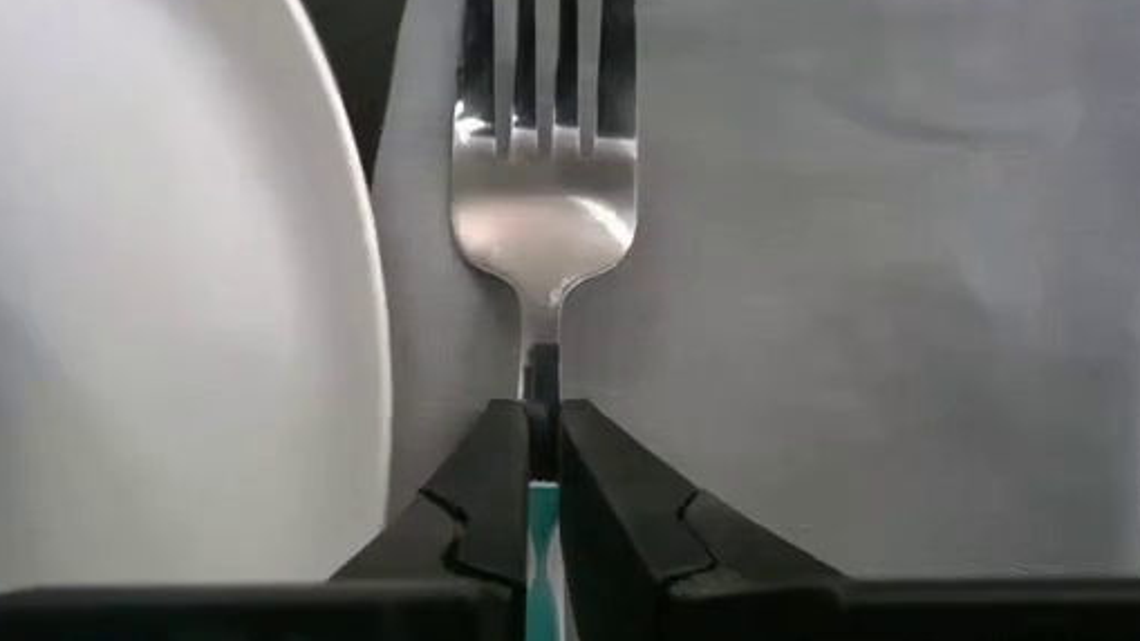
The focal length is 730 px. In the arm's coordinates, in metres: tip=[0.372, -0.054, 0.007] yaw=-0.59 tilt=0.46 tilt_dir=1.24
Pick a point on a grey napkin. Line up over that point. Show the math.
Grey napkin: pixel (894, 252)
Where the gripper would land: (559, 436)
Error right in the image ≈ 0.053 m
Error up in the image ≈ 0.030 m
Image right, in the arm's axes = (cos(yaw), sin(yaw)) = (cos(-0.59), sin(-0.59)) = (0.831, -0.556)
Image up, in the arm's axes = (-sin(yaw), cos(yaw)) = (0.556, 0.831)
Move = error right · image right + error up · image up = 0.053 · (0.831, -0.556) + 0.030 · (0.556, 0.831) = (0.061, -0.005) m
New position = tip + move = (0.372, -0.054) + (0.061, -0.005) = (0.433, -0.059) m
Distance to move = √(0.061² + (-0.005)²) = 0.061 m
Lined up before the move (within 0.02 m)? 0.061 ≥ 0.02, so no
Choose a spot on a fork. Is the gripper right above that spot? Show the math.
Fork: pixel (543, 128)
Where the gripper would land: (559, 436)
Error right in the image ≈ -0.002 m
Error up in the image ≈ 0.049 m
Image right, in the arm's axes = (cos(yaw), sin(yaw)) = (cos(-0.59), sin(-0.59)) = (0.831, -0.556)
Image up, in the arm's axes = (-sin(yaw), cos(yaw)) = (0.556, 0.831)
Move = error right · image right + error up · image up = -0.002 · (0.831, -0.556) + 0.049 · (0.556, 0.831) = (0.026, 0.042) m
New position = tip + move = (0.372, -0.054) + (0.026, 0.042) = (0.398, -0.012) m
Distance to move = √(0.026² + 0.042²) = 0.049 m
Lined up (within 0.02 m)? 0.049 ≥ 0.02, so no
